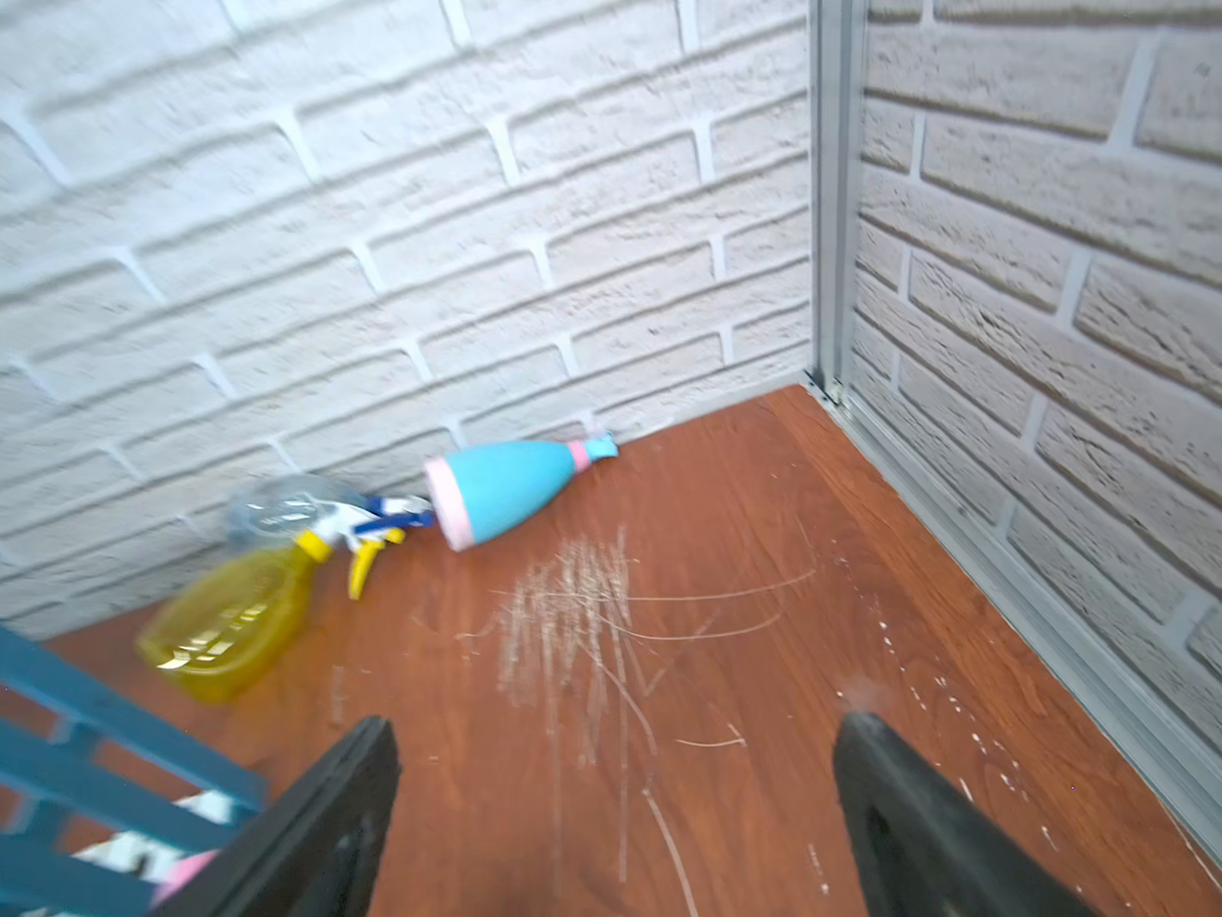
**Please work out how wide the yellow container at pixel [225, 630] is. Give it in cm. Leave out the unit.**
9.1

